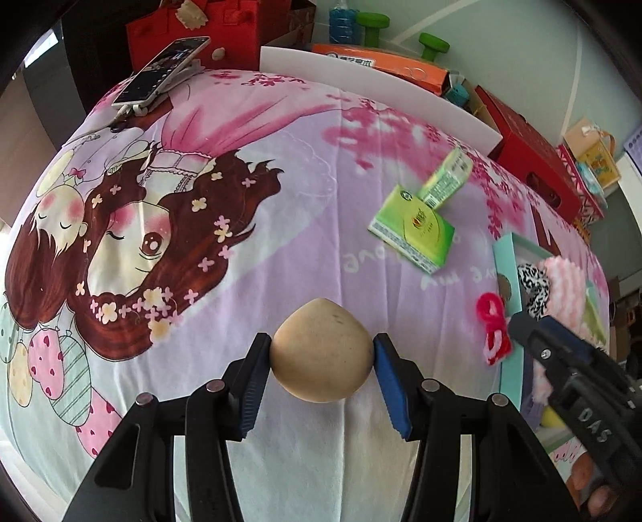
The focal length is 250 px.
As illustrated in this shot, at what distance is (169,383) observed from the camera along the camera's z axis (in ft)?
0.404

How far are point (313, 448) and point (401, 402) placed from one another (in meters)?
0.089

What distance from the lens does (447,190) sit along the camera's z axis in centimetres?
16.7

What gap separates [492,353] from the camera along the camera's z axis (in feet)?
0.500

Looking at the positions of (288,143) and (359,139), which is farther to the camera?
(359,139)

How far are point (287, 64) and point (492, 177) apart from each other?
13.54 inches

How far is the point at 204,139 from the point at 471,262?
0.923ft

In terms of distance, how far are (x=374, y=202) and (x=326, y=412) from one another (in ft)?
0.548

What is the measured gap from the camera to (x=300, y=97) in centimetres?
24.3

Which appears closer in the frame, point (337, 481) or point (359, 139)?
point (337, 481)

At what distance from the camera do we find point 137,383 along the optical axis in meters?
0.117

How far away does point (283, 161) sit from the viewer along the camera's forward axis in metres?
0.198

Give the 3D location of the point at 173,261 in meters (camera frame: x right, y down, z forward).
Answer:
(-0.102, -0.010, 0.150)

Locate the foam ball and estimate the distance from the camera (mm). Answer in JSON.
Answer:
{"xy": [321, 353], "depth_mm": 106}

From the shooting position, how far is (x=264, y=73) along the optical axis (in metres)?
0.266

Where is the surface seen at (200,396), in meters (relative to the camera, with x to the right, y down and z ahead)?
(-0.040, 0.040, 0.068)

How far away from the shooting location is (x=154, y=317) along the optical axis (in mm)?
135

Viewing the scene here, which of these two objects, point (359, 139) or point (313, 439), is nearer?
point (313, 439)

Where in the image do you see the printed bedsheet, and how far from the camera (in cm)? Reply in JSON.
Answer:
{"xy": [281, 161], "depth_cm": 19.7}
